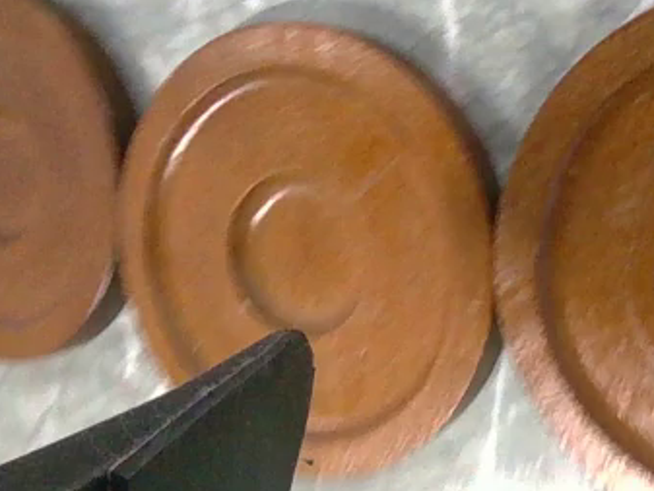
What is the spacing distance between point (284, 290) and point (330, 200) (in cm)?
2.7

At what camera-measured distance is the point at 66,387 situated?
28.0 centimetres

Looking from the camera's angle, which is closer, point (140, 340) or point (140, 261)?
point (140, 261)

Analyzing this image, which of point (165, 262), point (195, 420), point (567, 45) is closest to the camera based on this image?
point (195, 420)

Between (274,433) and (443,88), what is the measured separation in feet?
0.29

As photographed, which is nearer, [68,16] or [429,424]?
[429,424]

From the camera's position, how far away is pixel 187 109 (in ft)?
0.72

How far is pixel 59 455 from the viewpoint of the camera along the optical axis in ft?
0.33

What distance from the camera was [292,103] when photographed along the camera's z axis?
0.20m

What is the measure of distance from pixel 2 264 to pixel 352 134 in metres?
0.13

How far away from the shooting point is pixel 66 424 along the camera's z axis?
282mm

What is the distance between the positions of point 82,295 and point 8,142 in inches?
1.99

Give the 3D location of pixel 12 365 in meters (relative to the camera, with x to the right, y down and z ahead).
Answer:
(-0.096, 0.038, 0.294)

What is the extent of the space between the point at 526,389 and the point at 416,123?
65mm

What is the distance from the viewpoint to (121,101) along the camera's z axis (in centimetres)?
24.2

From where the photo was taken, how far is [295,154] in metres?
0.20

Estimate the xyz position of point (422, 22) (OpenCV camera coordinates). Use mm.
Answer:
(22, -50, 190)

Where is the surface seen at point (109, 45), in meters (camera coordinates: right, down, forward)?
(-0.057, -0.054, 0.248)

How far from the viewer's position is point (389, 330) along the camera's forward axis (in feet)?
0.65

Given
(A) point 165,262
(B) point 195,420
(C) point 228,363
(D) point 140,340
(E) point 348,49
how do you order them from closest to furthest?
(B) point 195,420 → (C) point 228,363 → (E) point 348,49 → (A) point 165,262 → (D) point 140,340

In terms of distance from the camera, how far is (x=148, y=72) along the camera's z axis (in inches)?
9.49

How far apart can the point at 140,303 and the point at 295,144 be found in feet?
0.22
